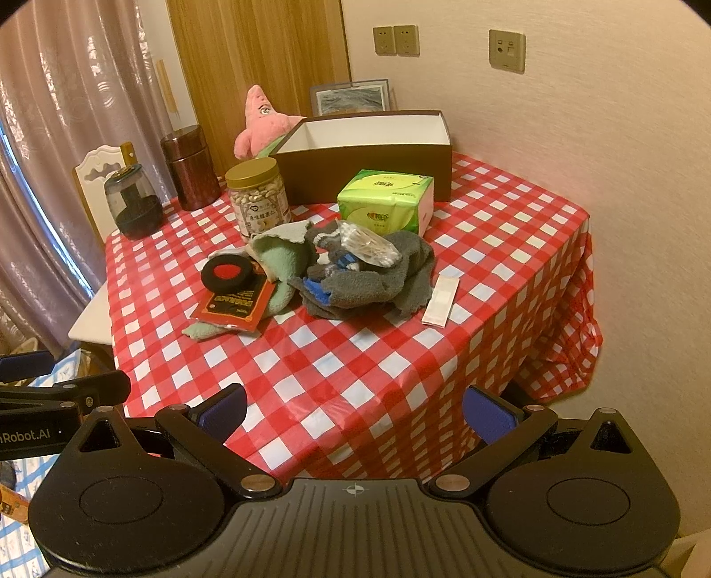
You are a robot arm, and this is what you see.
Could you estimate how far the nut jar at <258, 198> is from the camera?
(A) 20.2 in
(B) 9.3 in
(A) 20.2 in
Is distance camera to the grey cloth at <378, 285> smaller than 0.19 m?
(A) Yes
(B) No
(B) No
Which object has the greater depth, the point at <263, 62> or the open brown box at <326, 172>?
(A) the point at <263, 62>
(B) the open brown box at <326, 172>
(A) the point at <263, 62>
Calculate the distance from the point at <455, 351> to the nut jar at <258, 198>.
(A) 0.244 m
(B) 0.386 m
(B) 0.386 m
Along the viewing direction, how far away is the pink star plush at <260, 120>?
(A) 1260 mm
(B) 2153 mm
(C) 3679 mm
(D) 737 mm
(D) 737 mm
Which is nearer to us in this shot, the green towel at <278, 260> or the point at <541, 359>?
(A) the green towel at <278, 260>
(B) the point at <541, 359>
(A) the green towel at <278, 260>
